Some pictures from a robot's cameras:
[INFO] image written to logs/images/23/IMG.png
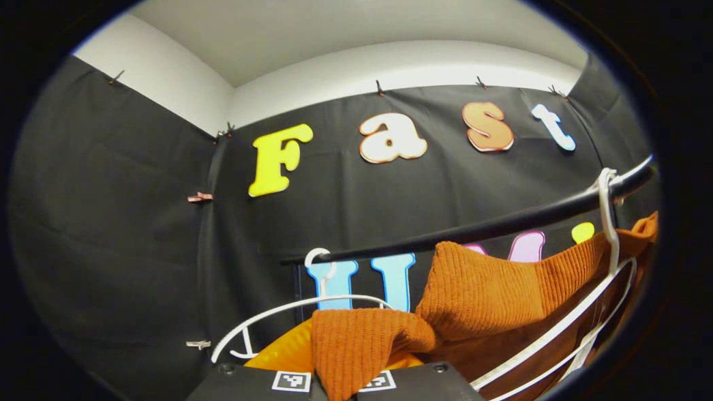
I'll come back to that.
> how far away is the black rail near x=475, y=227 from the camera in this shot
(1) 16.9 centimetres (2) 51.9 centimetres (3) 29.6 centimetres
(1)
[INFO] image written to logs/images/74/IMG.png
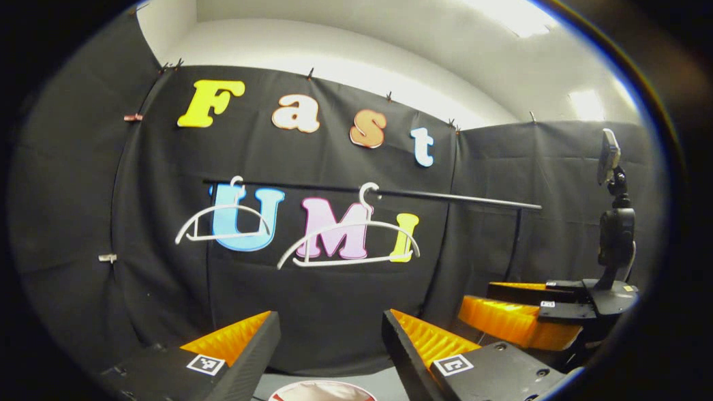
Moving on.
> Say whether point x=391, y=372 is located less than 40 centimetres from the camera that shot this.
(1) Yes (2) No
(2)
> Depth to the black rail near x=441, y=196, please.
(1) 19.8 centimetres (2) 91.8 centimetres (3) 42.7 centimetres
(3)
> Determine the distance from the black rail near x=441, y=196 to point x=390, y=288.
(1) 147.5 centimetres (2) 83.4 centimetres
(2)
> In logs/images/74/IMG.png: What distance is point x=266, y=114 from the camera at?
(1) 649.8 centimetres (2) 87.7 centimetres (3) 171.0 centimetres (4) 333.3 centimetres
(2)
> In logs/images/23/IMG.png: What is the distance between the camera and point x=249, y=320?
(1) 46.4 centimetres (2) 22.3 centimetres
(2)
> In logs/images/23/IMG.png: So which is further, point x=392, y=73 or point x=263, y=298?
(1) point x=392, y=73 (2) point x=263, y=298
(1)
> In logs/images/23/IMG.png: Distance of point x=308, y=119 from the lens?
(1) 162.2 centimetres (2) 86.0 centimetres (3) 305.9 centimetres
(2)
